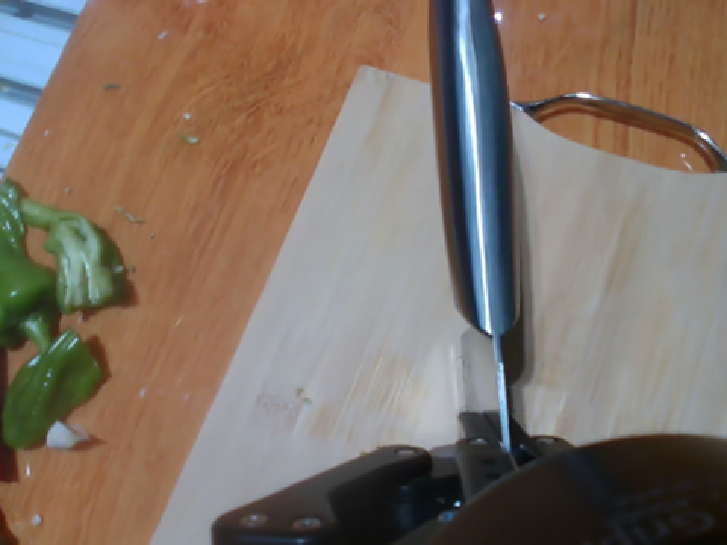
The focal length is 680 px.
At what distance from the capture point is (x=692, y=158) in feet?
0.985

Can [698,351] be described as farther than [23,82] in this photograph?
No

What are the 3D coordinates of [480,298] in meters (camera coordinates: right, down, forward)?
(0.035, 0.008, 0.204)

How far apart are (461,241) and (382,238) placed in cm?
8.8

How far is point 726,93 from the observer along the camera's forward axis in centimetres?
30.7

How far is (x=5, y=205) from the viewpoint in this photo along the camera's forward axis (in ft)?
1.075

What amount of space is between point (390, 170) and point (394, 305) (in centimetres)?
6.0

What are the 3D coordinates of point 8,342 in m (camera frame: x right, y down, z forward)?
(-0.157, 0.031, 0.307)

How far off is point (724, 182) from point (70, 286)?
279 millimetres

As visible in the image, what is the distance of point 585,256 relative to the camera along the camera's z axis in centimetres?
27.9

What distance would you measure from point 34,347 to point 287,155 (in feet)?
0.474

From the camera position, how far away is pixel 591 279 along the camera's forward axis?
0.276 meters

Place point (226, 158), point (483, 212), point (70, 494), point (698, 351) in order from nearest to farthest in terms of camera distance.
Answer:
point (483, 212) < point (698, 351) < point (70, 494) < point (226, 158)

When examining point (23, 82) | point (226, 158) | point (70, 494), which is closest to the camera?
point (70, 494)

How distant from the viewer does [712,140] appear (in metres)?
0.302

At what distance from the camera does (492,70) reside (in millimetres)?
203

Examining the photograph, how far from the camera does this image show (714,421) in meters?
0.257

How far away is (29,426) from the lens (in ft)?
0.961

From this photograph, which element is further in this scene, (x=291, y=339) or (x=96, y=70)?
(x=96, y=70)

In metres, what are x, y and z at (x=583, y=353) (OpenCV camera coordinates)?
(0.087, 0.032, 0.268)

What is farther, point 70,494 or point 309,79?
point 309,79

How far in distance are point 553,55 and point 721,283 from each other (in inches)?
5.10

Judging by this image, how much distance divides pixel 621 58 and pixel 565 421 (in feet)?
0.562
